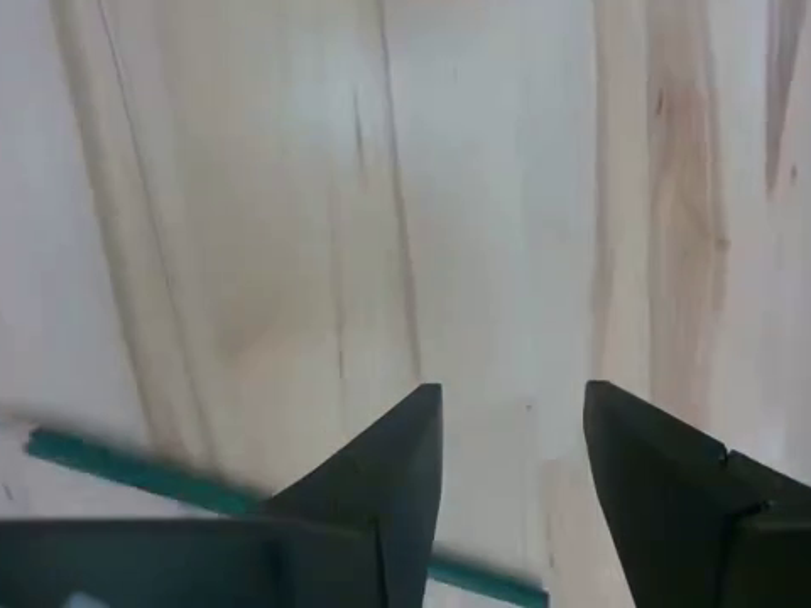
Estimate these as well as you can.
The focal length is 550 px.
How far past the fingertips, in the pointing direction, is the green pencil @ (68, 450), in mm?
18 millimetres

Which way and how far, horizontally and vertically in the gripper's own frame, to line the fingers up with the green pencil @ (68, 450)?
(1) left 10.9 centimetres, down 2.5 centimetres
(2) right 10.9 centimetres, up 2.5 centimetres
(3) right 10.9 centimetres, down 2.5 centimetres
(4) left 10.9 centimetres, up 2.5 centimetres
1

